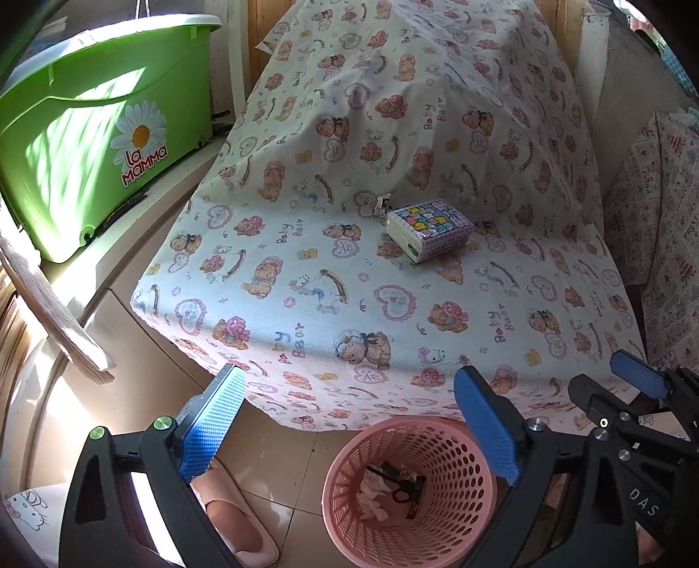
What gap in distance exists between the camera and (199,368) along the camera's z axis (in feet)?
1.510

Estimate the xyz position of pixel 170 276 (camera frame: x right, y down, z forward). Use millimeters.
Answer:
(-172, -14, 219)

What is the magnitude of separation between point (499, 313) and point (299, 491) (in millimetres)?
503

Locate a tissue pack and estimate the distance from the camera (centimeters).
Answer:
[430, 230], 22.7 centimeters

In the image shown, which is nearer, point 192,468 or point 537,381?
point 192,468

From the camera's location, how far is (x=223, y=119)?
43.4cm

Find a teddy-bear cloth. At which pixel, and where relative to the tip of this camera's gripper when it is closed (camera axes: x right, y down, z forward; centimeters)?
(271, 245), offset (-7.4, -8.0, 12.1)

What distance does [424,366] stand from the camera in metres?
0.173

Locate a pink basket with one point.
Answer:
(472, 516)

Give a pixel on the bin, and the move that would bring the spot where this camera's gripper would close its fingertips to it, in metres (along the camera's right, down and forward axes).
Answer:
(409,494), offset (0.126, 0.379, 0.292)

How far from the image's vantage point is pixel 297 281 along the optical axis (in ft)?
0.726

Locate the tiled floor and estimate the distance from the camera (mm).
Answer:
(297, 485), 437 mm

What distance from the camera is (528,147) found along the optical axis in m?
0.230

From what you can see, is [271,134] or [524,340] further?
[271,134]

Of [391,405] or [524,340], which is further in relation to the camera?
[391,405]

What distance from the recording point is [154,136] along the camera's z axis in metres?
0.279

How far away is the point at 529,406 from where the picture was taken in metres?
0.216

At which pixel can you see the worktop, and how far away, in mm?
(306,271), 228 mm

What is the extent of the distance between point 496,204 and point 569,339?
0.591 ft

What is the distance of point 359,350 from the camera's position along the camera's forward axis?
0.590 ft

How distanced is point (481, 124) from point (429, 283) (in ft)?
0.645

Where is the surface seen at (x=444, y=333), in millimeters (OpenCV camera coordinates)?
(72, 31, 191)

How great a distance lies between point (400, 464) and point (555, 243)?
1.622 ft
